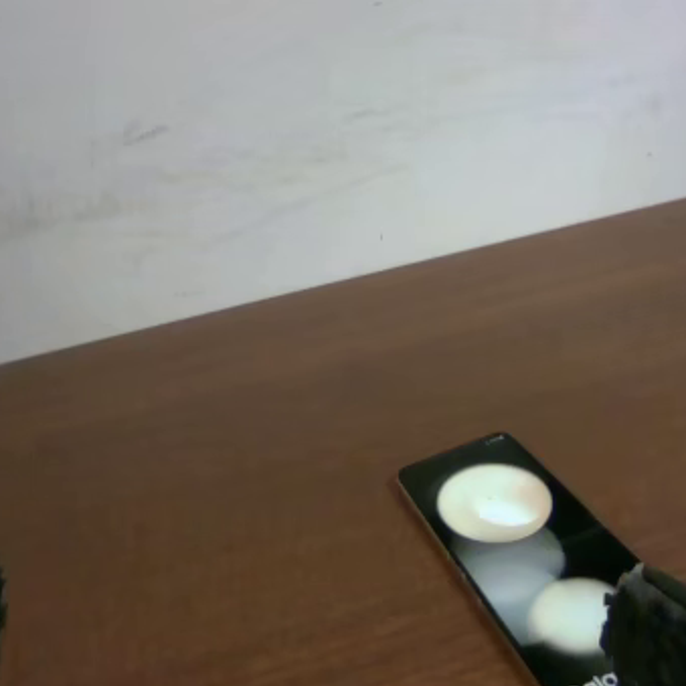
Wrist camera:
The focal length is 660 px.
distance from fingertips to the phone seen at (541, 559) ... 24 cm.
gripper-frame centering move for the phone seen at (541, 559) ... Right: 10 cm, down: 14 cm.
